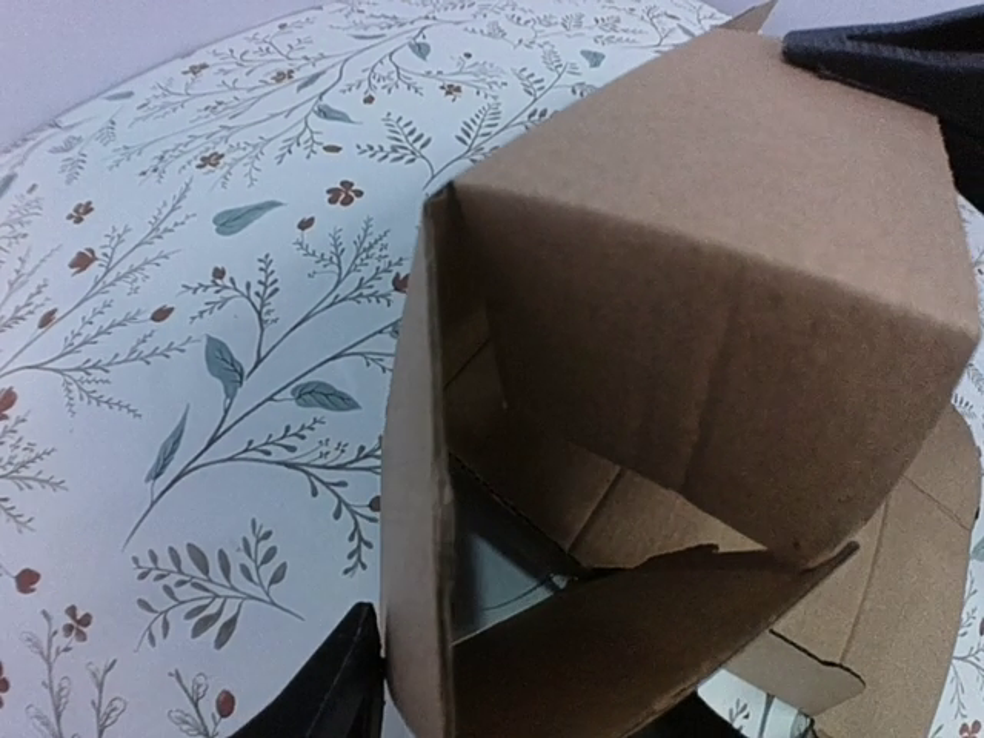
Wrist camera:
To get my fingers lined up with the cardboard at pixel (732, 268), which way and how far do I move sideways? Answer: About 1.0 inches to the right.
